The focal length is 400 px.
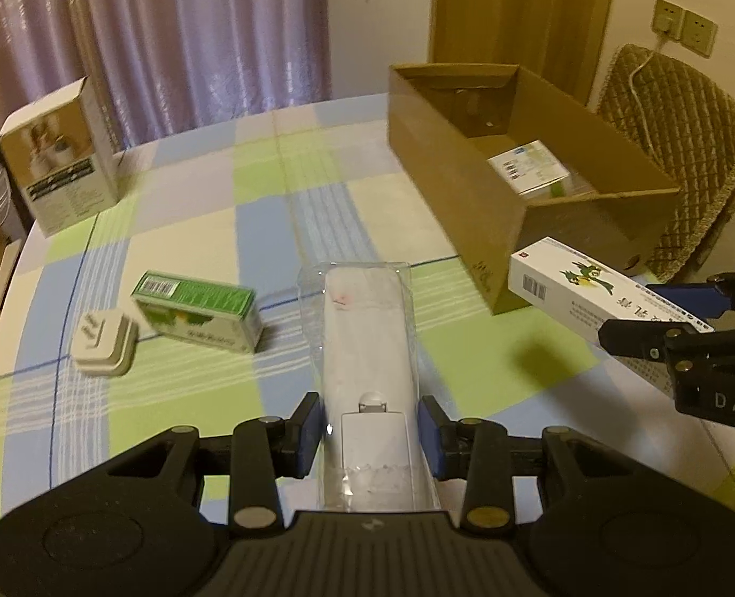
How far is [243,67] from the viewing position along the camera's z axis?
127.9cm

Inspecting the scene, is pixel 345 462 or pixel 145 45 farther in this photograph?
pixel 145 45

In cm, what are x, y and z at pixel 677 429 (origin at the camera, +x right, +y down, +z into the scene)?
(28.5, 12.0, 27.0)

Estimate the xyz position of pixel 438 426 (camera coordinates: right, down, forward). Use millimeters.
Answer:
(20, 37, 110)

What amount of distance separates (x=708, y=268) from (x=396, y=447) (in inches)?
37.08

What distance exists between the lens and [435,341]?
0.345 meters

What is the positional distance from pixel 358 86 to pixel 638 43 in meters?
0.836

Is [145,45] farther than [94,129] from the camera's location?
Yes

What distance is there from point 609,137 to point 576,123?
6.3cm

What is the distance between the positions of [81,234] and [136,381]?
0.943 ft

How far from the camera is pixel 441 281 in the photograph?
0.391 meters

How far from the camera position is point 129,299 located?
1.239 feet

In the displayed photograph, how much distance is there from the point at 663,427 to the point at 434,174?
1.154ft

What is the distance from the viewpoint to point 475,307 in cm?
36.9

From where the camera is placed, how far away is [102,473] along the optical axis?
2.48 inches

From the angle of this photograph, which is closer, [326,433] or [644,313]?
[326,433]

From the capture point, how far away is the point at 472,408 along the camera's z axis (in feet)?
0.987

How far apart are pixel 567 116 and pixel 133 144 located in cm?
149.5

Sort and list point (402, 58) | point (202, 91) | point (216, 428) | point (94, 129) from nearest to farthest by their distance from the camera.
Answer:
1. point (216, 428)
2. point (94, 129)
3. point (402, 58)
4. point (202, 91)

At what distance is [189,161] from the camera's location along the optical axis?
556 mm

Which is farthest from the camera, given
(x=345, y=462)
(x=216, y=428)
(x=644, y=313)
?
(x=216, y=428)

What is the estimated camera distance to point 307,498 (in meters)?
0.252

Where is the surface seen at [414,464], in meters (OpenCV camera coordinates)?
(0.017, 0.060, 0.135)
